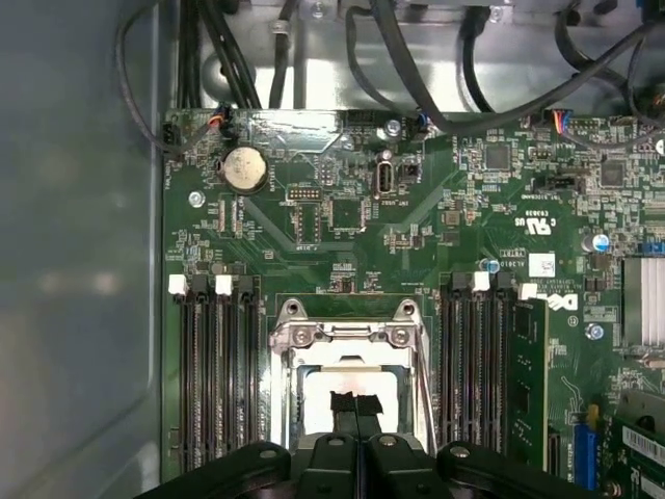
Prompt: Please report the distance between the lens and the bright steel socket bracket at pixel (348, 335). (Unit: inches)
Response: 7.7 in, roughly.

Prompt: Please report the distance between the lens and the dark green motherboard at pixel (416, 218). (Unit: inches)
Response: 7.9 in, roughly.

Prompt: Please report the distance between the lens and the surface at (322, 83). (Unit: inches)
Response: 8.5 in, roughly.

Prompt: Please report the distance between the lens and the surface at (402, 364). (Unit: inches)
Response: 7.6 in, roughly.

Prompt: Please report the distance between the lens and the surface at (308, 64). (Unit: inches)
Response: 8.5 in, roughly.

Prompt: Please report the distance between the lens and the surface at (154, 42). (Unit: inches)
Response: 7.5 in, roughly.

